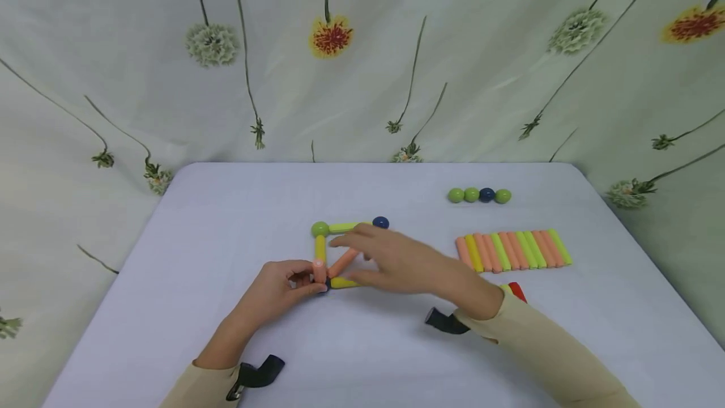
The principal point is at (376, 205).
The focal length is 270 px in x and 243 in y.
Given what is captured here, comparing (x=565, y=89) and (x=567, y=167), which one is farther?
(x=567, y=167)

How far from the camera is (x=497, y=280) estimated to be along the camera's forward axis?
19.59 inches

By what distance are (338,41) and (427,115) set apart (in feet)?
0.76

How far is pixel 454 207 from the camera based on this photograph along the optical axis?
62.0cm

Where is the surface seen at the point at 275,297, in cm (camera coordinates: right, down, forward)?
(-14.1, 14.3, 38.1)

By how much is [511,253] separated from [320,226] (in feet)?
1.23

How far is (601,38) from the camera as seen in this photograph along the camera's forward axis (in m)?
0.46

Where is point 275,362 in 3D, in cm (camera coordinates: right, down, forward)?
(-14.2, 24.6, 38.4)

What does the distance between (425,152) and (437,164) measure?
0.157 ft

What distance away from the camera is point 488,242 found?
54.4 centimetres

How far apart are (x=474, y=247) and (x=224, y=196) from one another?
53.9cm

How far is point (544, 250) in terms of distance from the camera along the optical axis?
0.54m

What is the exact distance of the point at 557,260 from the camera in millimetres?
526

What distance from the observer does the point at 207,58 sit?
0.45m

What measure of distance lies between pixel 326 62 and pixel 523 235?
1.712 feet

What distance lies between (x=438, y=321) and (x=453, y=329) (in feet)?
0.07

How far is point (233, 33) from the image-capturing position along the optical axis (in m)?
0.43

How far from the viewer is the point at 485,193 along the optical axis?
61.4cm

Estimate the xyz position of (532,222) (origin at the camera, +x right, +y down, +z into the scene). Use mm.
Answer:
(344, 44, 605)
